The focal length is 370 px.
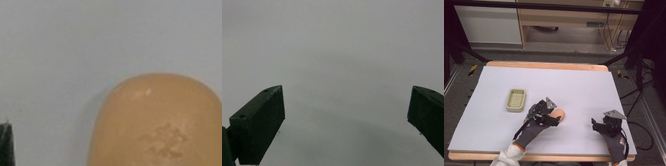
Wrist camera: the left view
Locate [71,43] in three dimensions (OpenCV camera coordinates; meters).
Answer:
(-0.021, -0.020, 0.198)

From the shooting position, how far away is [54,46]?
0.198 meters

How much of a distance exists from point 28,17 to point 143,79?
0.085 m

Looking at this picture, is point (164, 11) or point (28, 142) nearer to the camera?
point (28, 142)

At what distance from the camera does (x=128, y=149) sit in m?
0.138

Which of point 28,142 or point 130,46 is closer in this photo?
point 28,142

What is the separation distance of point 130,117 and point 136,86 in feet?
0.051

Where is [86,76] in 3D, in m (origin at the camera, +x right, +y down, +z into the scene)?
(-0.012, -0.003, 0.187)

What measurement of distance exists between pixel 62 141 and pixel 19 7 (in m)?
0.088

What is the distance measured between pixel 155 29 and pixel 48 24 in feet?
0.188

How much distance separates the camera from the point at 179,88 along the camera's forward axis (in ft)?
0.505

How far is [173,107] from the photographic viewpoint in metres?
0.147

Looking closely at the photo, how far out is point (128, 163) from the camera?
135 mm

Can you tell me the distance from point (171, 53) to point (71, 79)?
0.052m

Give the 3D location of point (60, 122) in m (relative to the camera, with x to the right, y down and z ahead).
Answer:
(-0.023, 0.019, 0.173)

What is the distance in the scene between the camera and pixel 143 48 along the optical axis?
19.5 centimetres

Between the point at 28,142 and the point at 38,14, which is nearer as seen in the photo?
the point at 28,142

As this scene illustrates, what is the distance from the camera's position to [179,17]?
0.205 meters

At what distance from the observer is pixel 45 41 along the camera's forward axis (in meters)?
0.200

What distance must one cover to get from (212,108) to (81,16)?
0.094 m

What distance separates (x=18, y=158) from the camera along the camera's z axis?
6.45 inches
